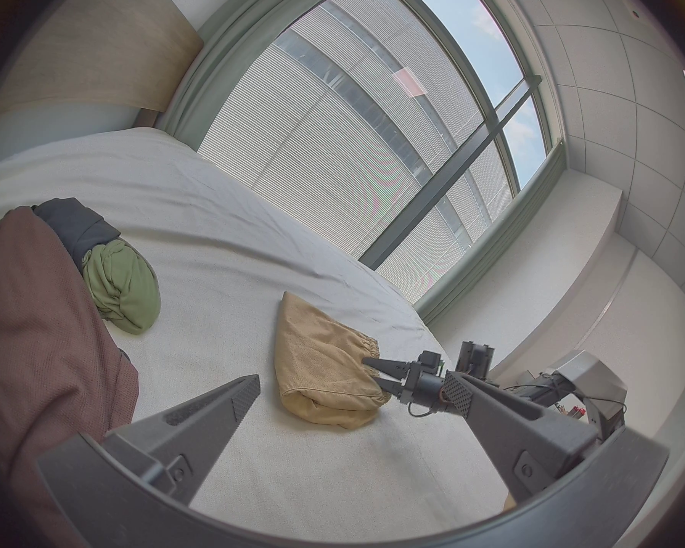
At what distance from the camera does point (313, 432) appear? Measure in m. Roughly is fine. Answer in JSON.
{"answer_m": 0.23}
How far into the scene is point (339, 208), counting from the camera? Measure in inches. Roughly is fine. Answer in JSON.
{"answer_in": 51}
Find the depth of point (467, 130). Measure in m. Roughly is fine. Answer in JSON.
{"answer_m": 1.20}
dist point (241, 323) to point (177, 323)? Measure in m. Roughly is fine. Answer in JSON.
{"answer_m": 0.10}
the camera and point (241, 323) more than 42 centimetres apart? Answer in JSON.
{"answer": false}
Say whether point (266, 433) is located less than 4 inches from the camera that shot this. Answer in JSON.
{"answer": false}
